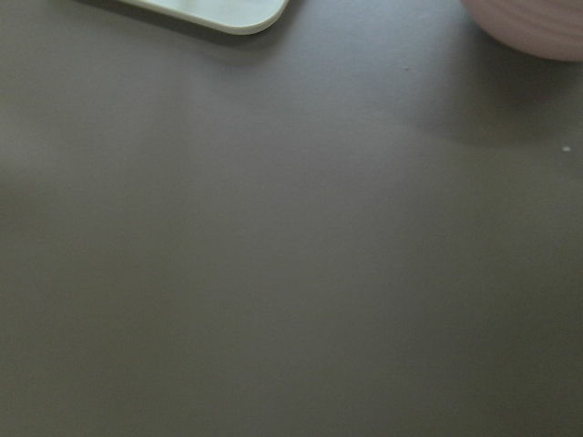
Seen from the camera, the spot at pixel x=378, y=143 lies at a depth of twenty-eight centimetres.
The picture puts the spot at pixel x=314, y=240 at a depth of twenty-six centimetres.
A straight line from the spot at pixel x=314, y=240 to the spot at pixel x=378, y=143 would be eight centimetres long.
